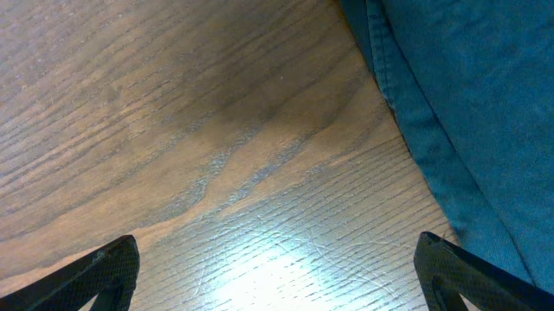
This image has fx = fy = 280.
Query: Determine the axial distance between the fingertips and the navy garment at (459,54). Measure in inches. Answer in a sentence.
Result: The approach depth from the fingertips to the navy garment is about 3.6 in.
Query: For the next grasp on the navy garment, shift left or shift right? Answer in a sentence.
Result: Relative to my fingers, the navy garment is on my right.
Query: Find the gripper-frame vertical offset from the pointing axis to the navy garment. Measure in inches. Answer in a sentence.
Result: The gripper-frame vertical offset from the gripper line to the navy garment comes out to 2.3 in up.
